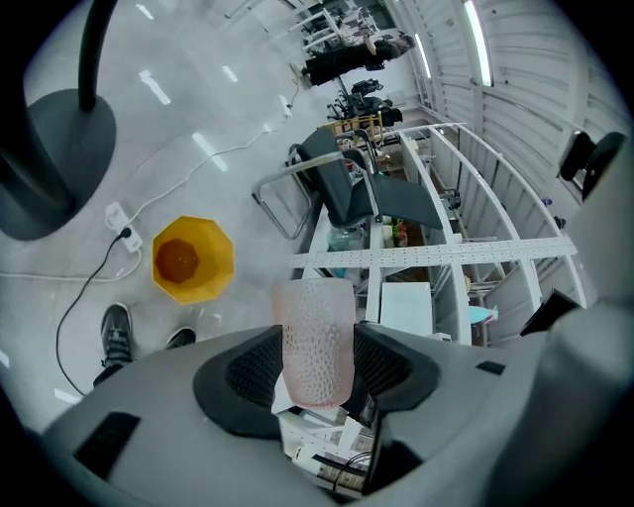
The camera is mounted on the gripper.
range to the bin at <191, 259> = 0.502 meters
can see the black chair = yes
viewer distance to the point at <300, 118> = 1.304 meters
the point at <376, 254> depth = 0.831 meters
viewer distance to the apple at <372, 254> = not found
